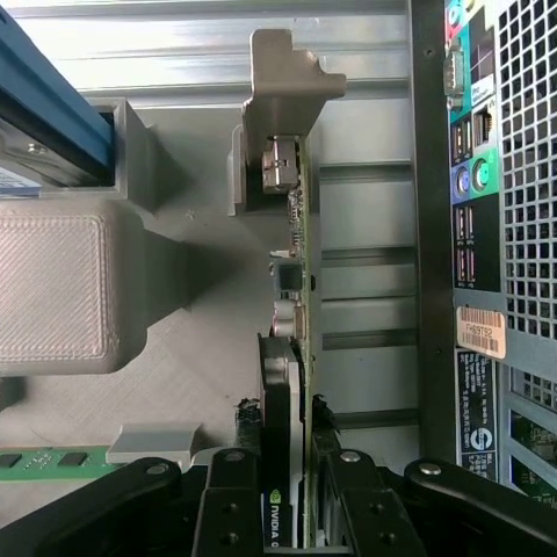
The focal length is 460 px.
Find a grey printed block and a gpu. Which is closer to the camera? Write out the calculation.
Grey printed block: pixel (38, 284), depth ≈ 7.2 cm
Gpu: pixel (295, 348), depth ≈ 14.9 cm
Depths: 7.2 < 14.9
Answer: grey printed block
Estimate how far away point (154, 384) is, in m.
0.215
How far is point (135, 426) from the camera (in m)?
0.215
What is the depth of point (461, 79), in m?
0.187
